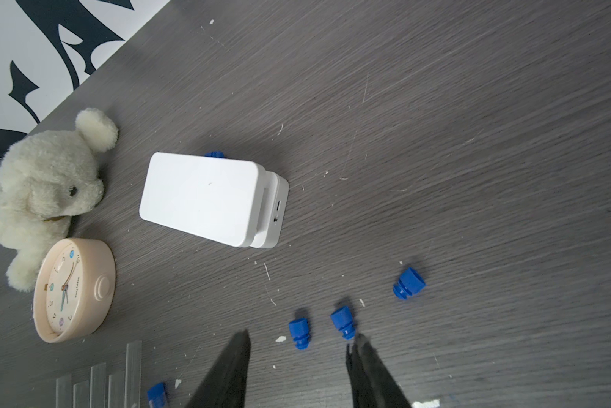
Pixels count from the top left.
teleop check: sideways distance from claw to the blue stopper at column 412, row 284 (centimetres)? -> 7.5 centimetres right
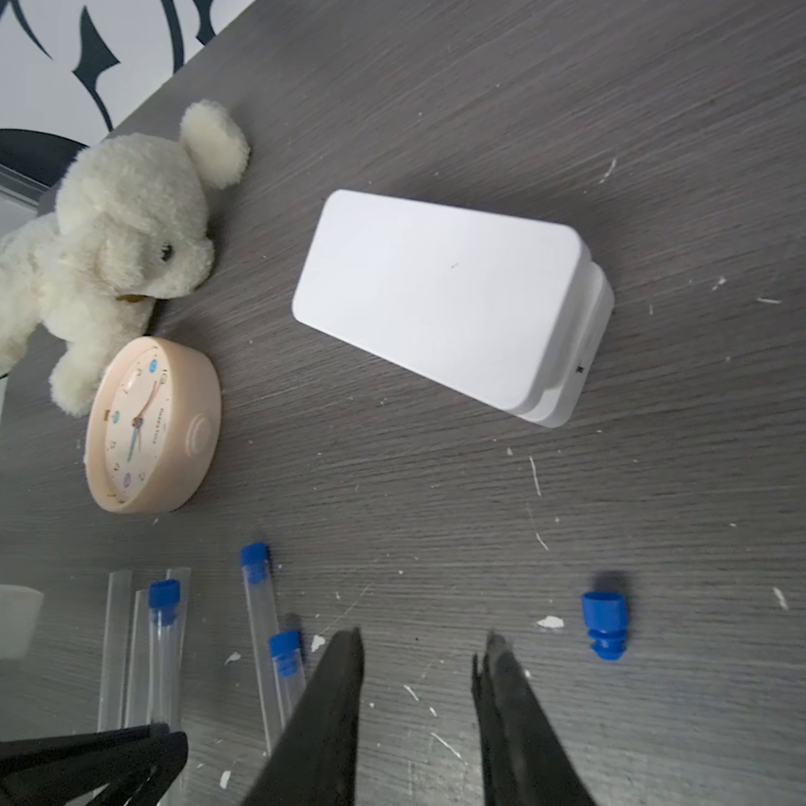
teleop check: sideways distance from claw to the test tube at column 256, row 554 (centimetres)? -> 11.3 centimetres left
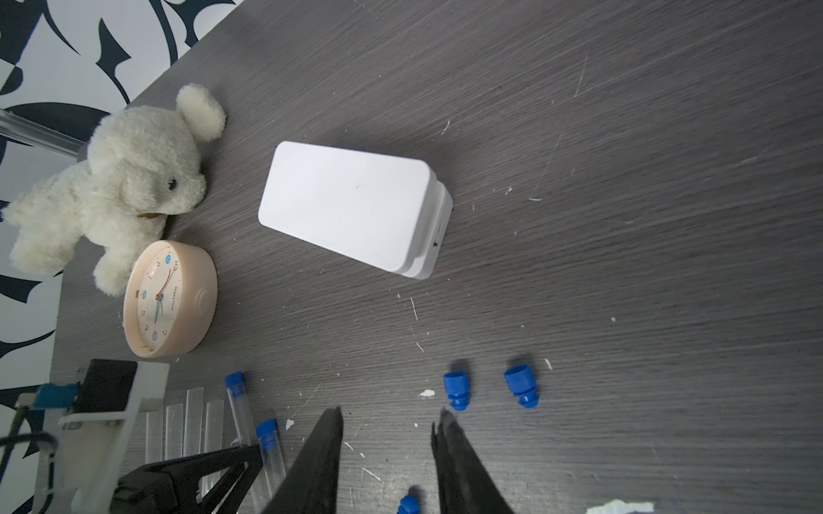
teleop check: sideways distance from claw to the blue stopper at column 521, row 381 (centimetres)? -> 7.3 centimetres right
